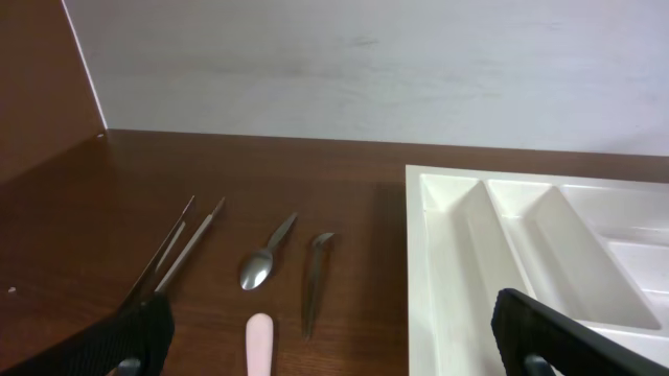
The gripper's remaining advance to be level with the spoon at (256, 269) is 19.4 centimetres.
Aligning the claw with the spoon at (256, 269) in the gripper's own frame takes 7.7 centimetres to the left and 14.7 centimetres down.
